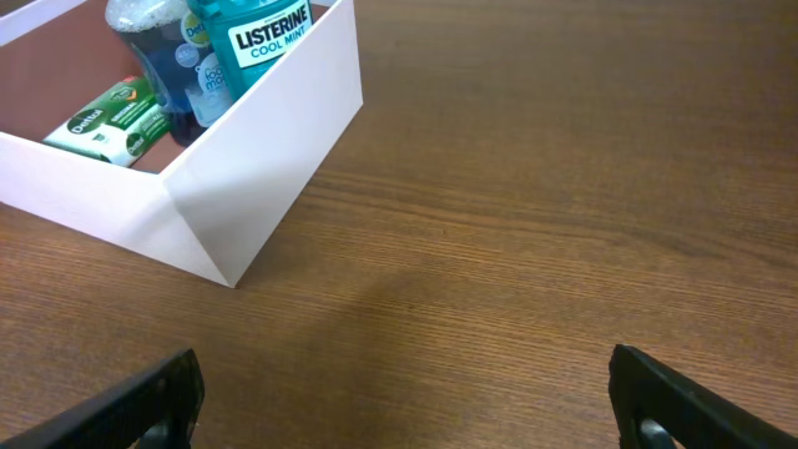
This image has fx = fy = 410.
Q1. Up-down offset from the TCP line to the teal bottle, per the wrist camera?
A1. 0.078 meters up

Q2. find the forward offset of the teal bottle from the fingertips along the approach axis
A2. 0.188 meters

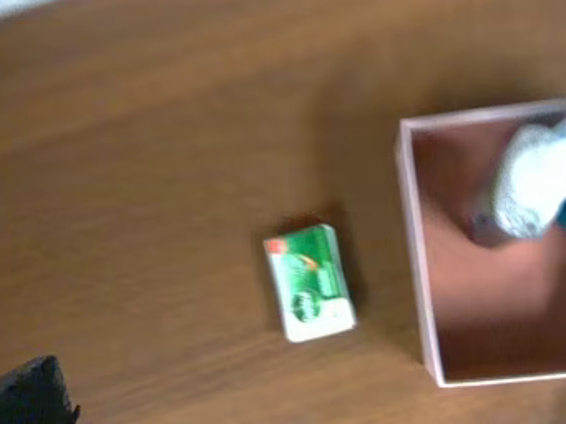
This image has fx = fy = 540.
Q3. find the forward offset of the soap box located at column 302, row 251 from the fingertips along the approach axis
A3. 0.317 meters

